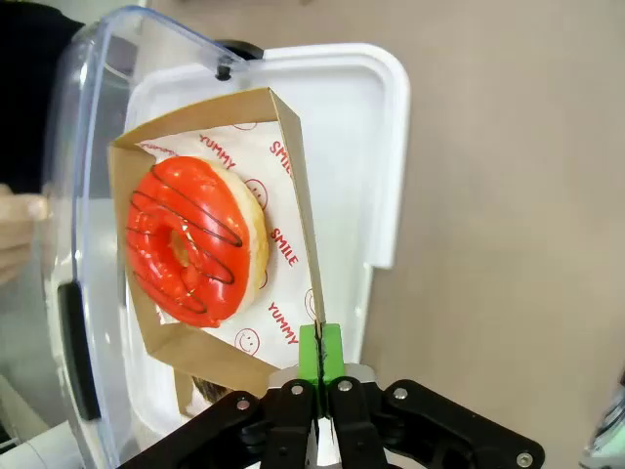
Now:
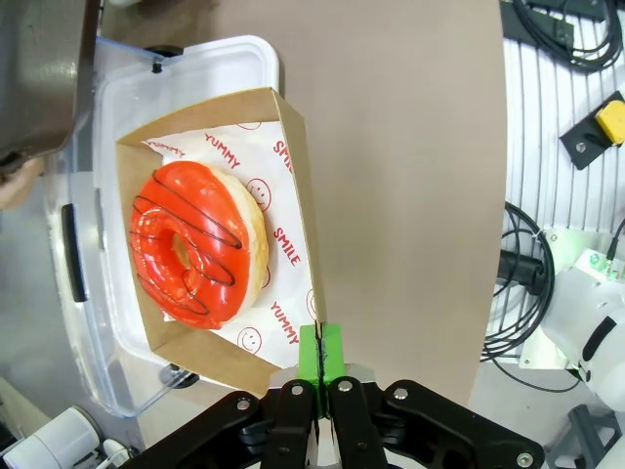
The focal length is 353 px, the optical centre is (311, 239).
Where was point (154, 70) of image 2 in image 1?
[219, 76]
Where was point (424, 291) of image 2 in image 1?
[545, 404]
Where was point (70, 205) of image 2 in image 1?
[78, 285]
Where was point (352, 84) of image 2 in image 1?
[501, 135]
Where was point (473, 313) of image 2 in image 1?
[587, 424]
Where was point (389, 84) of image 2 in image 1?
[547, 143]
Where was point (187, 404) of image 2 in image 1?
out of view
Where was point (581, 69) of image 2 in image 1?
out of view
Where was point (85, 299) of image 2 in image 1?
[102, 418]
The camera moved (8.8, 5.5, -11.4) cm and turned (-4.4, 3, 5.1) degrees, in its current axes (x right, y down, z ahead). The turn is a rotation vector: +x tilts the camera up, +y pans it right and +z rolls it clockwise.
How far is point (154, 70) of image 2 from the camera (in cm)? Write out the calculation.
In image 1: (219, 76)
Lens distortion: too large to triangulate
Depth by eye ≈ 37.6 cm
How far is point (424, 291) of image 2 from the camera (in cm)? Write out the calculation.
In image 1: (545, 404)
Lens distortion: too large to triangulate
Depth by eye ≈ 38.8 cm
